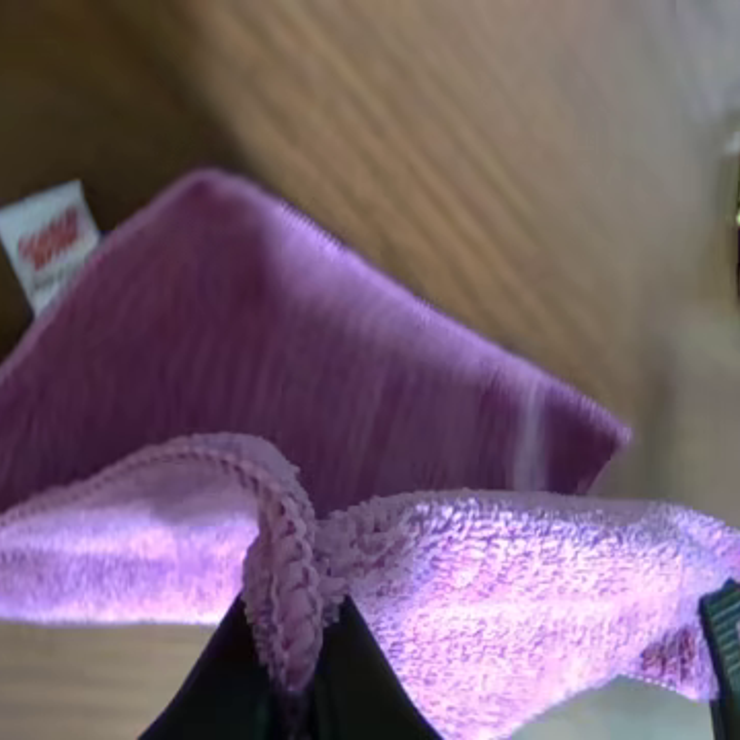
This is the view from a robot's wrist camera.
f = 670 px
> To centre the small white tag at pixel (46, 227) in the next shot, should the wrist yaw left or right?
left
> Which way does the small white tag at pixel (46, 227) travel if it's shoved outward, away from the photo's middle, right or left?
left
